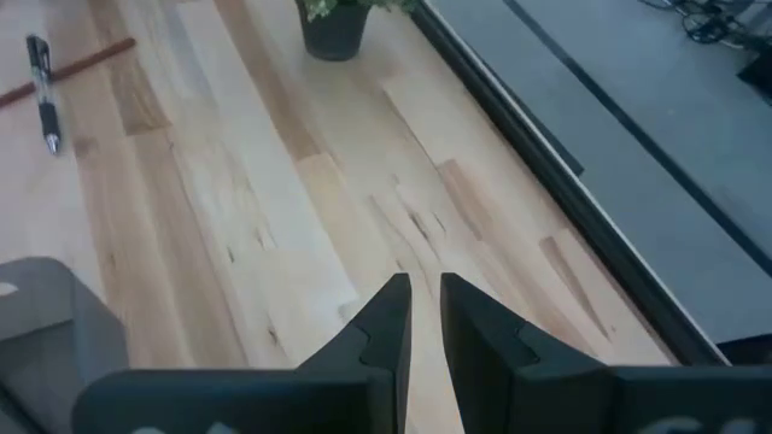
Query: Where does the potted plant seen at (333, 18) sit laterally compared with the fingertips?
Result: About 6.8 cm left, I think.
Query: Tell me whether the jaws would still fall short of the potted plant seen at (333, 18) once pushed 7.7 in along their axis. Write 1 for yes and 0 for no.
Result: 1
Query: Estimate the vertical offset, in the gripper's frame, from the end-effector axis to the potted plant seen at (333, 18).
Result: Move the gripper 10.8 cm up.
